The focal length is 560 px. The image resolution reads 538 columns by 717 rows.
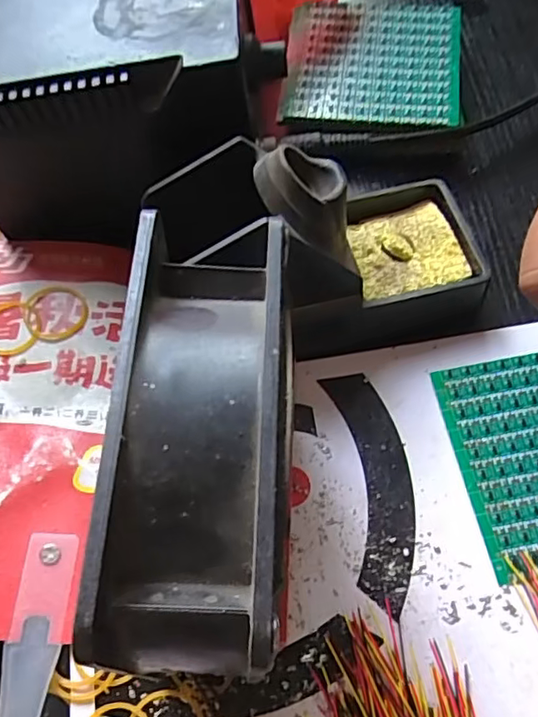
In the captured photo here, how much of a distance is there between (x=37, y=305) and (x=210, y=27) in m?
0.145

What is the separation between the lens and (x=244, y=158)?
25.7 cm

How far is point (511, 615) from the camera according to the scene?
210mm

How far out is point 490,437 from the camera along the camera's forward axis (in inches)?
9.86

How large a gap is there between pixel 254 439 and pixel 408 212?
0.211 metres

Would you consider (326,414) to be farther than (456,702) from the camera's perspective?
Yes

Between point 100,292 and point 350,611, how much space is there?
19.7cm

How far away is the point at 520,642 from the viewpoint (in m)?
0.204

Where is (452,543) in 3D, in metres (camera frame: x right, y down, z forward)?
(0.078, 0.079, 0.227)

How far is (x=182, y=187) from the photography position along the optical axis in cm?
26.1

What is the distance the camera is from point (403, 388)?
0.878 feet

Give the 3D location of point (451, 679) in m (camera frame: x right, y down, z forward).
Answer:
(0.070, 0.122, 0.195)

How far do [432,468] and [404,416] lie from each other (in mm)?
28

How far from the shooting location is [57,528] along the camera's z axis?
0.765ft

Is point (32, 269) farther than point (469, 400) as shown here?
Yes

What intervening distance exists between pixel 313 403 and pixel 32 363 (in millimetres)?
137

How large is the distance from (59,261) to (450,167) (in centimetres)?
22.1

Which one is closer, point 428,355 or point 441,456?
point 441,456

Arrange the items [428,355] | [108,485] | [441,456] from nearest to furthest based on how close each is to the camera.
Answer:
[108,485]
[441,456]
[428,355]

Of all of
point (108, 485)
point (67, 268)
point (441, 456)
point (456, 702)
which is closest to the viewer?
point (108, 485)

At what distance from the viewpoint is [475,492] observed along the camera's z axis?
0.779 feet

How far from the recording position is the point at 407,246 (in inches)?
11.47

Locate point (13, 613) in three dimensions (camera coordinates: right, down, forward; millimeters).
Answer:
(-102, 102, 212)
